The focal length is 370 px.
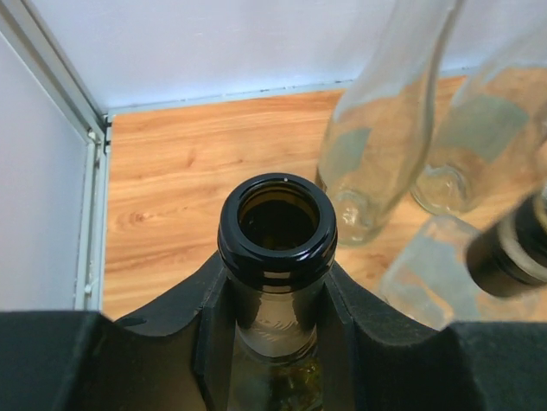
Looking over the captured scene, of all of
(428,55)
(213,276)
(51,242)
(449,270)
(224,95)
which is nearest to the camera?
(213,276)

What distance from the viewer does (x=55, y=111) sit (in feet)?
1.417

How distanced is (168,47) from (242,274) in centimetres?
41.3

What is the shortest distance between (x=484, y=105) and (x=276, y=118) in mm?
246

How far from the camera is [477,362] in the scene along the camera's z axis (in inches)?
1.32

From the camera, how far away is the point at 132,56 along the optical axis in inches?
17.27

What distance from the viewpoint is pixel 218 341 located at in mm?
99

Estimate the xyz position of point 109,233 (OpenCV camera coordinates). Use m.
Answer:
(-0.178, 0.030, 0.407)

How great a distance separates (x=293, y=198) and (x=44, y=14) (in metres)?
0.412

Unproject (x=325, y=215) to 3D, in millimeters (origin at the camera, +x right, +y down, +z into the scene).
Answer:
(13, 2, 92)

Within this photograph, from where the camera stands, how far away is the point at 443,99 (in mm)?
488

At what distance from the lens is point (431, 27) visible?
18.6 centimetres

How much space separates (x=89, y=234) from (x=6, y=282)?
0.127 metres

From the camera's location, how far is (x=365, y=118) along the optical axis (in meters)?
0.246

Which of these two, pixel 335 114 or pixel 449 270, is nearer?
pixel 449 270

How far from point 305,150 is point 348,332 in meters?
0.387

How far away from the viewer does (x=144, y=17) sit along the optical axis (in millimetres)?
398

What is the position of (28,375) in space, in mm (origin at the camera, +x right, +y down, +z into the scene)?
(-21, 15, 32)

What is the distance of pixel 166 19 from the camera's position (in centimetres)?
40.3

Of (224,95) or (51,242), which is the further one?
(224,95)

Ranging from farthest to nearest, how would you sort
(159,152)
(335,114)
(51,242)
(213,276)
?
(159,152) > (51,242) > (335,114) > (213,276)

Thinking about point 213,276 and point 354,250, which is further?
point 354,250

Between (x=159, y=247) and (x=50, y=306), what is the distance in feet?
0.374
